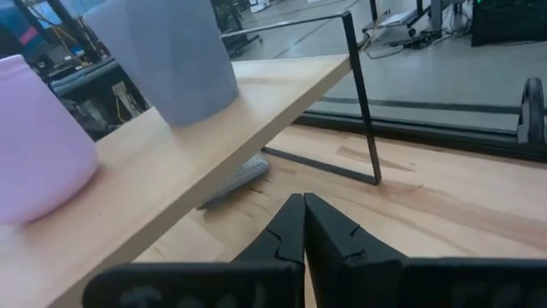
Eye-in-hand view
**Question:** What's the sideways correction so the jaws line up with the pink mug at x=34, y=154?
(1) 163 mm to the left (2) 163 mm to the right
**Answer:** 1

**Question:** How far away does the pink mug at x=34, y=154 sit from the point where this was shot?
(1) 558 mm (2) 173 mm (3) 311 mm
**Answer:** 2

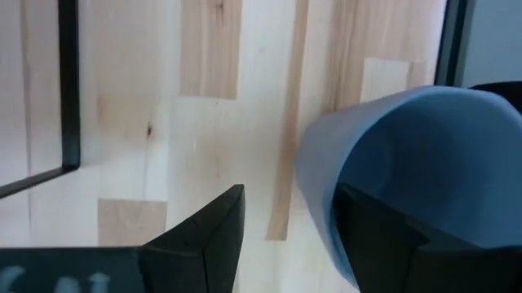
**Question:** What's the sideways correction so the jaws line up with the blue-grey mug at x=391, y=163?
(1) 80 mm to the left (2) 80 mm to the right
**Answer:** 2

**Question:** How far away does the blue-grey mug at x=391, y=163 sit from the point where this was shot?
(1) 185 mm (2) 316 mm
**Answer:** 1

